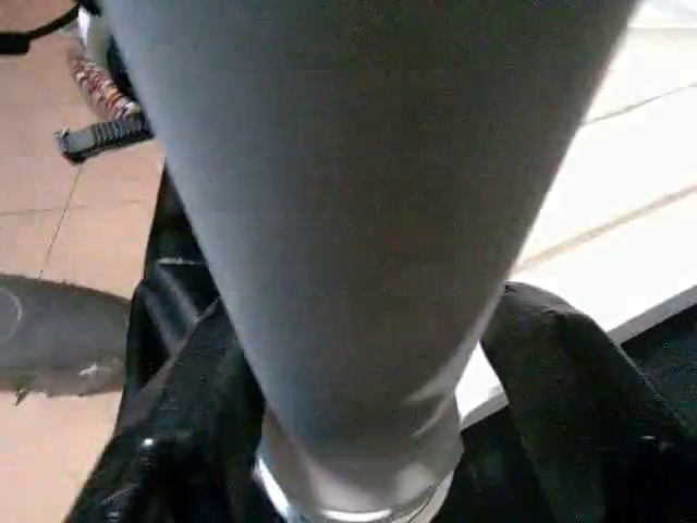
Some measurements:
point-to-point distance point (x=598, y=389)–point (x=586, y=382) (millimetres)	2
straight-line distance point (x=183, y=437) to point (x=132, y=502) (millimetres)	9
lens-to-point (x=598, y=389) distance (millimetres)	65
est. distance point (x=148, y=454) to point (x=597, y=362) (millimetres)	65
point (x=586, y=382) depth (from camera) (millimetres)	67
